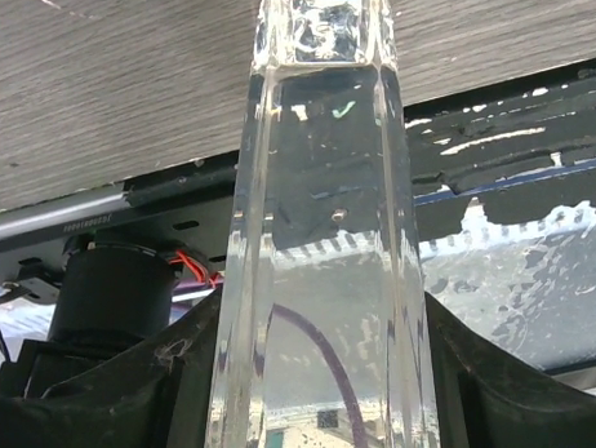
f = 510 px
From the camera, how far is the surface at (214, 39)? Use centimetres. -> 20.0 centimetres.
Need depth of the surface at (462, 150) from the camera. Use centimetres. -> I'd say 24.9 centimetres.
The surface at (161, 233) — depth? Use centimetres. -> Depth: 29.9 centimetres.
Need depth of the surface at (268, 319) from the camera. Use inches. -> 3.8 inches, roughly.
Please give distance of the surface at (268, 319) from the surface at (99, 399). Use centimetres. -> 3.8 centimetres
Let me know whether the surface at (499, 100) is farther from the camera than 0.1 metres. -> yes
